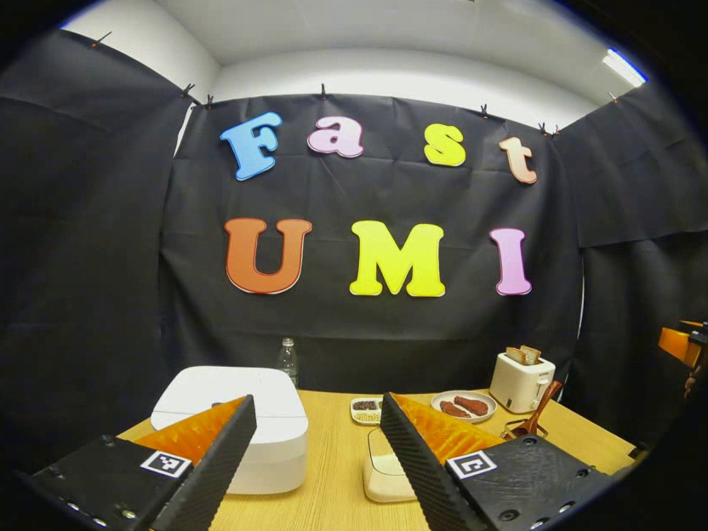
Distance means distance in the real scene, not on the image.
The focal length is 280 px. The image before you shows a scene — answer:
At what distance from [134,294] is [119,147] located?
620mm

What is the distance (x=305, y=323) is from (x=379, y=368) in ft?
1.07

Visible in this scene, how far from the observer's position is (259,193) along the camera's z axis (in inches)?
38.66

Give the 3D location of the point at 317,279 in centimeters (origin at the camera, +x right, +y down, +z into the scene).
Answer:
(-12.8, 5.6, 95.4)

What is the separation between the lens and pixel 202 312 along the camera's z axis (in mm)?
869

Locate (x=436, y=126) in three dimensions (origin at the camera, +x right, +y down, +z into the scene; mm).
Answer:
(392, -730, 1064)

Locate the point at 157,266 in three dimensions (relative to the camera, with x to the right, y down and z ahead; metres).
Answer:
(-0.740, -0.005, 0.835)

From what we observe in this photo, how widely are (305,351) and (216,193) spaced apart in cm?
78.1

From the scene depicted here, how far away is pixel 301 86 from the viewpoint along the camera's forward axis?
1.10 m

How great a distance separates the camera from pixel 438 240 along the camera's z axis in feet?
3.30

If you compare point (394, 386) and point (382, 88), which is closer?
point (394, 386)

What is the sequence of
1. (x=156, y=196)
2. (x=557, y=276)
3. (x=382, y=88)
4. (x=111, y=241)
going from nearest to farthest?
(x=111, y=241), (x=156, y=196), (x=557, y=276), (x=382, y=88)

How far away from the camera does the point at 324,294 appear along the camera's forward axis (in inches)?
37.29

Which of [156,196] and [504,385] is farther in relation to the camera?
[156,196]

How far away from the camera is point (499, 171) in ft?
3.40

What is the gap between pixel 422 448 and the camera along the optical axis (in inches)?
3.02

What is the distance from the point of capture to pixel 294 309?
92.6 centimetres

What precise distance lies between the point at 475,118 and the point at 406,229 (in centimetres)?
81.6

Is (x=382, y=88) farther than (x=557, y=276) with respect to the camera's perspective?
Yes

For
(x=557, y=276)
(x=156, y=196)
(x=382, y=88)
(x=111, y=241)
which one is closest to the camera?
(x=111, y=241)

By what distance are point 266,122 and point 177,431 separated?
125.5 cm

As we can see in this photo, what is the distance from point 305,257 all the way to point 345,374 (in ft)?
1.66

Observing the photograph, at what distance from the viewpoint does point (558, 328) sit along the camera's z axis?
3.084 ft
